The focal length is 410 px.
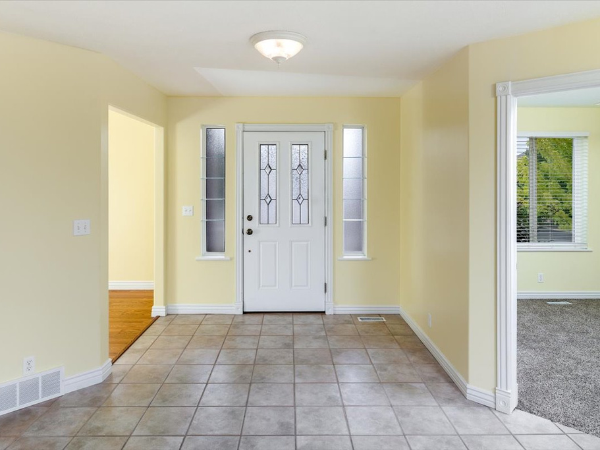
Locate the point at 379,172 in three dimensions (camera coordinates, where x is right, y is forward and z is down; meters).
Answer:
(0.92, 4.80, -0.60)

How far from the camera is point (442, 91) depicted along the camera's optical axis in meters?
3.37

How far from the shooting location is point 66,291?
294cm

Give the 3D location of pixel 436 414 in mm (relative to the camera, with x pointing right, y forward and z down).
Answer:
(868, 2629, 1202)

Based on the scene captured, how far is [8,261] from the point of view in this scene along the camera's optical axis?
2656 mm

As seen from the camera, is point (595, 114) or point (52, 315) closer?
point (52, 315)

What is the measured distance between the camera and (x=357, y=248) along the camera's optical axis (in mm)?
4943

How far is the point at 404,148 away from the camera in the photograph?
464 centimetres

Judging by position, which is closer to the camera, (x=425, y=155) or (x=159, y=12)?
(x=159, y=12)

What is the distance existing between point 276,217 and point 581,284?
4151mm

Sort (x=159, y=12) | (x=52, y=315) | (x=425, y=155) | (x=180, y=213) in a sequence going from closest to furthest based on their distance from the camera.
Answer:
1. (x=159, y=12)
2. (x=52, y=315)
3. (x=425, y=155)
4. (x=180, y=213)

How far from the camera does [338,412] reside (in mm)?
2653

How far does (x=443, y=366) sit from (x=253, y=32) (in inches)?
113

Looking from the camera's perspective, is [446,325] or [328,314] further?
[328,314]

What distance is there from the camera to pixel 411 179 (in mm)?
4354

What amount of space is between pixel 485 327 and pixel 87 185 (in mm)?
2987

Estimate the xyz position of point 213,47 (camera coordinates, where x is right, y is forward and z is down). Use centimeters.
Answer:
(-64, 305, -130)

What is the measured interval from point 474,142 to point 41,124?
114 inches

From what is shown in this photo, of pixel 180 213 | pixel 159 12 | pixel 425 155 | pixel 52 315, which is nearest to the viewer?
pixel 159 12

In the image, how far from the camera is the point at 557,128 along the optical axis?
214 inches

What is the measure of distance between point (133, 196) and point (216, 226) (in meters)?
1.85

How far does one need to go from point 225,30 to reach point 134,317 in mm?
3356

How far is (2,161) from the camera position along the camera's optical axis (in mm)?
2619
